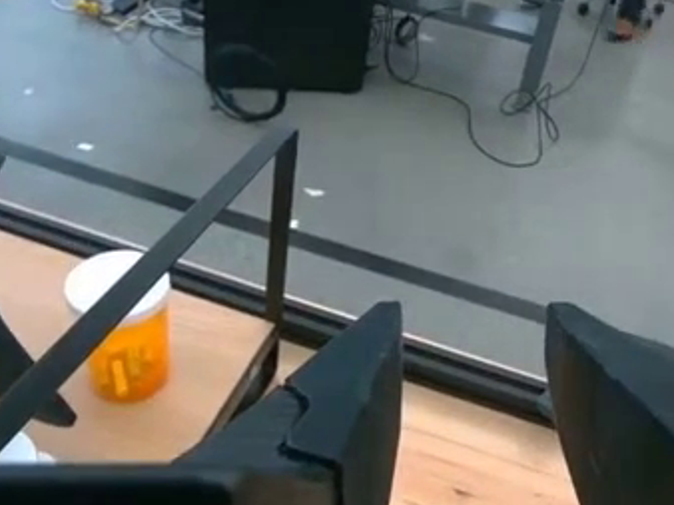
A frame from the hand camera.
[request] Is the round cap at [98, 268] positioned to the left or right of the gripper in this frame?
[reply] left
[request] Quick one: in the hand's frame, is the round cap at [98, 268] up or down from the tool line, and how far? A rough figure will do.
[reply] 3in down
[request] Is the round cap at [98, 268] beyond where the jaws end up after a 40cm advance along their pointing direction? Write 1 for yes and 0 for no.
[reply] 0
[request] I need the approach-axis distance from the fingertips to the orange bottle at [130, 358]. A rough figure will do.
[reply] 7in
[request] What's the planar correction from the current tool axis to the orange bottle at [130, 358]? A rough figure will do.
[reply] 6in left, then 5in down
